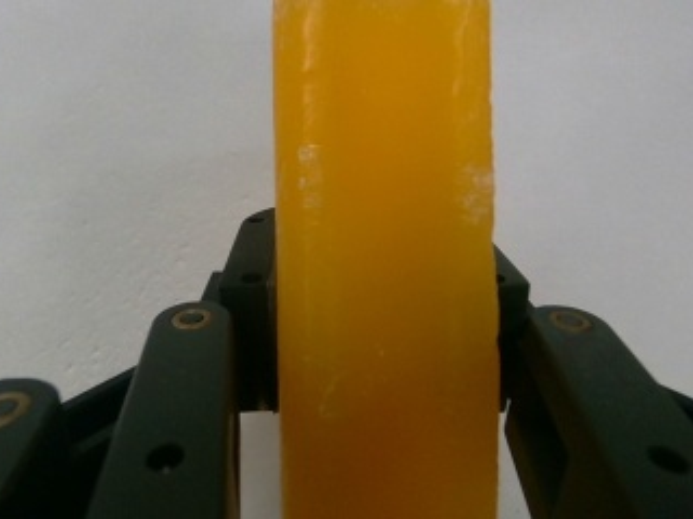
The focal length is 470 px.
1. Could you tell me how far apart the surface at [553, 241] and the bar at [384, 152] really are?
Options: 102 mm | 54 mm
102 mm
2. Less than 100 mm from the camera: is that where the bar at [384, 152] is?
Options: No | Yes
Yes
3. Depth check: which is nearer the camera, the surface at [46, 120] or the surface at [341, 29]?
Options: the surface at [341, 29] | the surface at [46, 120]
the surface at [341, 29]
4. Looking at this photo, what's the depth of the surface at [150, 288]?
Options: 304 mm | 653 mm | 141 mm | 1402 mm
141 mm
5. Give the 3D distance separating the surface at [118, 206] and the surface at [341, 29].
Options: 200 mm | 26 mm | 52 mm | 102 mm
102 mm
